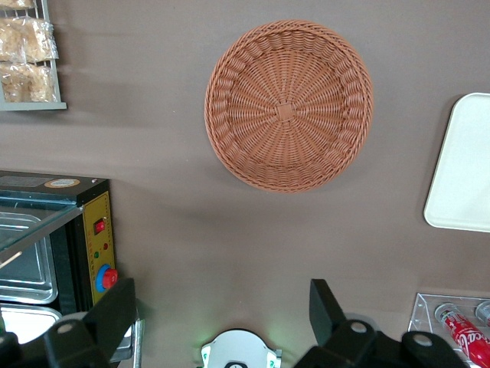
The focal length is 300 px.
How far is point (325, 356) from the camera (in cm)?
8.4
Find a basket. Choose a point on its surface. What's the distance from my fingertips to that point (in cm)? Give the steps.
Where the fingertips would meet: at (225, 283), depth ≈ 16.3 cm
Basket: at (288, 107), depth ≈ 55.3 cm
Forward = object depth - fingertip depth = 55.3 - 16.3 = 39.0 cm
Right of the fingertips ≈ 8.9 cm
Down from the fingertips ≈ -20.2 cm
Distance = √(forward² + right² + down²) = √(39.0² + 8.9² + (-20.2)²) = 44.8 cm
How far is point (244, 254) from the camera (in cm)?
66.5
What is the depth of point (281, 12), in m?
0.523
